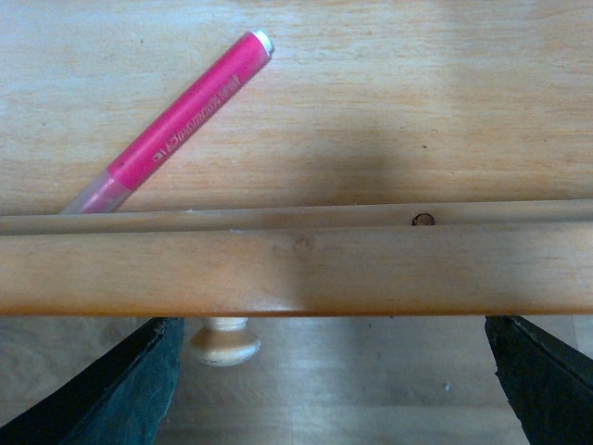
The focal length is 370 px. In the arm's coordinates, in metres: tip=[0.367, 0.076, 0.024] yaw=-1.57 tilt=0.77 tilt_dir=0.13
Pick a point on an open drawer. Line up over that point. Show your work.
Open drawer: at (296, 269)
Where the gripper would land: (326, 309)
Error right in the image: about -0.004 m
Error up in the image: about 0.006 m
Image right, in the arm's axes = (cos(yaw), sin(yaw)) = (cos(-1.57), sin(-1.57)) = (0.001, -1.000)
Image up, in the arm's axes = (-sin(yaw), cos(yaw)) = (1.000, 0.001)
Move = error right * image right + error up * image up = -0.004 * (0.001, -1.000) + 0.006 * (1.000, 0.001) = (0.006, 0.004) m
Target = tip + move = (0.367, 0.076) + (0.006, 0.004) = (0.373, 0.080) m
Length of the move = sqrt(0.006^2 + 0.004^2) = 0.007 m
Already lined up (within 0.02 m)? 0.007 < 0.02, so yes
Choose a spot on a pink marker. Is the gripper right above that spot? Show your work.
Pink marker: at (176, 120)
Where the gripper would land: (326, 309)
Error right in the image: about -0.061 m
Error up in the image: about 0.074 m
Image right, in the arm's axes = (cos(yaw), sin(yaw)) = (cos(-1.57), sin(-1.57)) = (0.001, -1.000)
Image up, in the arm's axes = (-sin(yaw), cos(yaw)) = (1.000, 0.001)
Move = error right * image right + error up * image up = -0.061 * (0.001, -1.000) + 0.074 * (1.000, 0.001) = (0.074, 0.061) m
Target = tip + move = (0.367, 0.076) + (0.074, 0.061) = (0.441, 0.137) m
Length of the move = sqrt(0.074^2 + 0.061^2) = 0.096 m
Lined up (within 0.02 m)? 0.096 >= 0.02, so no
